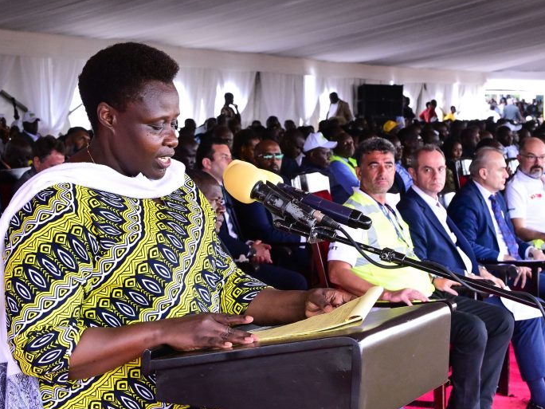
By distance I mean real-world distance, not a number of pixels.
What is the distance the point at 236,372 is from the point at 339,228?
1.33 ft

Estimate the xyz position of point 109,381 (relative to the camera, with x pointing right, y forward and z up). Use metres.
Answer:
(-0.28, 1.55, -0.30)

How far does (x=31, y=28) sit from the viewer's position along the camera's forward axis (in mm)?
12517

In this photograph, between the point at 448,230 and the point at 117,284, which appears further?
the point at 448,230

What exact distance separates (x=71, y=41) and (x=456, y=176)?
793 cm

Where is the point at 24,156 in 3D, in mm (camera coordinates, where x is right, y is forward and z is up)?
(-1948, 7072, 375)

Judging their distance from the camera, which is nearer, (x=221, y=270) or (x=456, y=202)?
(x=221, y=270)

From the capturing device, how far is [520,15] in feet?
53.4

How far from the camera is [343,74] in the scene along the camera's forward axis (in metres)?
20.9

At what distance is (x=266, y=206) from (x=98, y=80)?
38cm

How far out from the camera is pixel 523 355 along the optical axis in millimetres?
4234

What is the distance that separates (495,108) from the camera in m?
28.2

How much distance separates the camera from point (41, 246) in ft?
4.83

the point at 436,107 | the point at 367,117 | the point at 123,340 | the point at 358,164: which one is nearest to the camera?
the point at 123,340

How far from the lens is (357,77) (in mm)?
21480

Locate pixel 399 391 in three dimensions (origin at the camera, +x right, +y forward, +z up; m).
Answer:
(0.19, 1.36, -0.28)

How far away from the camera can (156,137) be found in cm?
161

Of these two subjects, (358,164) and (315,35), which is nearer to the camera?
(358,164)

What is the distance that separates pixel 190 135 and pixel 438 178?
4.14 meters

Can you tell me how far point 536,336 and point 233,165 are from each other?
9.38ft

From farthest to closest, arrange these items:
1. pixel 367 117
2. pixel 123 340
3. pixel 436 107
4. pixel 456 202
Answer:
pixel 436 107 > pixel 367 117 > pixel 456 202 > pixel 123 340

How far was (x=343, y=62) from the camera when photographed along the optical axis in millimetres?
20874

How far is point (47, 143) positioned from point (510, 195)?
2.89 metres
